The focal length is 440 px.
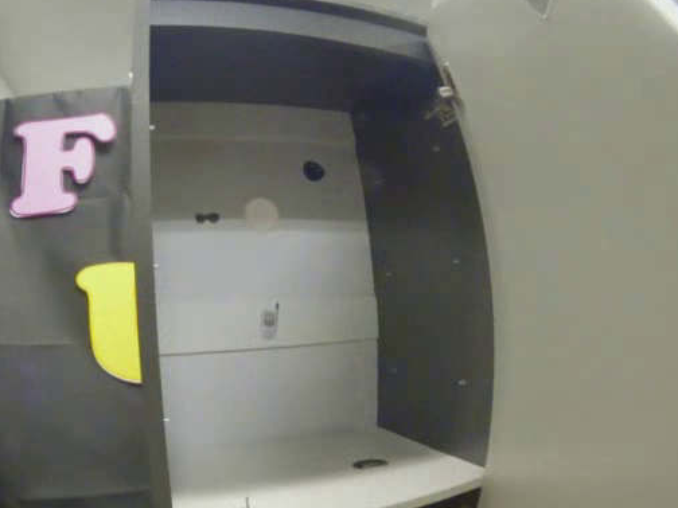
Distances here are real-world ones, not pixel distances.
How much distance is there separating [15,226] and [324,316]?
2.766ft

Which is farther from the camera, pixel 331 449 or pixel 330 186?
pixel 330 186

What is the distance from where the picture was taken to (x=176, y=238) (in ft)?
2.36

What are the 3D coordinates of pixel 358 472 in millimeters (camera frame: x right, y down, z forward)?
(50, 347, 549)

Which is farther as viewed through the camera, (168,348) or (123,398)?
(123,398)

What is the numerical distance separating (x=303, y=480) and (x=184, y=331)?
1.157 ft

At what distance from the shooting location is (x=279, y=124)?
861mm

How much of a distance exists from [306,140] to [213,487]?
74.8cm

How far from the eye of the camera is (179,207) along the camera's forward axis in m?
0.73

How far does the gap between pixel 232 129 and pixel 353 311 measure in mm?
470

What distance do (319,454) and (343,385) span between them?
0.20 meters

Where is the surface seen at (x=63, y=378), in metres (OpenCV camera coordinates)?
(-0.669, 0.348, 0.860)

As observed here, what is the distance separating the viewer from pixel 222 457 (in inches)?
23.30

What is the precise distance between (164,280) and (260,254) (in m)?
0.18

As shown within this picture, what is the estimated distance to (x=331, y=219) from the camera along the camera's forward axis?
863 millimetres

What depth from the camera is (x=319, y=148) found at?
2.918 ft

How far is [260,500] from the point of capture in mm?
446

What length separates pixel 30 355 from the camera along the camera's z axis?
83.4cm

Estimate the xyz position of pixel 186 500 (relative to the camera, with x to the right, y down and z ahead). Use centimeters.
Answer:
(-16.8, 34.7, 42.5)

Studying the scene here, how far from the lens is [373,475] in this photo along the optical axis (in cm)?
54.1
